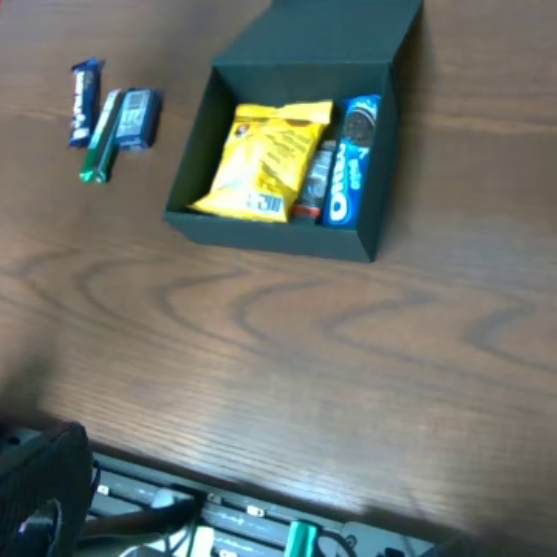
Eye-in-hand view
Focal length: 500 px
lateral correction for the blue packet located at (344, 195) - right
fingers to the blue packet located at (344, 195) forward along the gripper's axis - 40 cm
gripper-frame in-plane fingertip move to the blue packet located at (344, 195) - right 1 cm / down 6 cm
